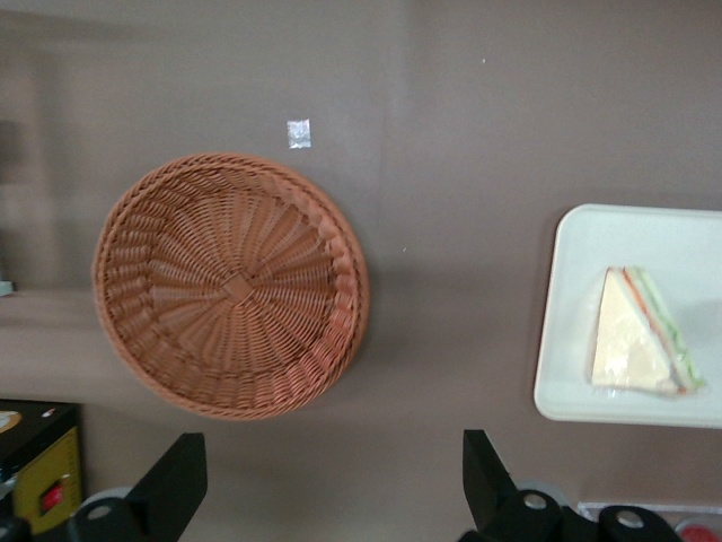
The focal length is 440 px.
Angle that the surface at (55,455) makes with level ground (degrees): 88°
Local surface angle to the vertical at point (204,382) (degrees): 32°
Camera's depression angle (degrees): 79°
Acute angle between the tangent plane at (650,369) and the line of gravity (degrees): 8°
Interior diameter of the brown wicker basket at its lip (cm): 27.2 cm
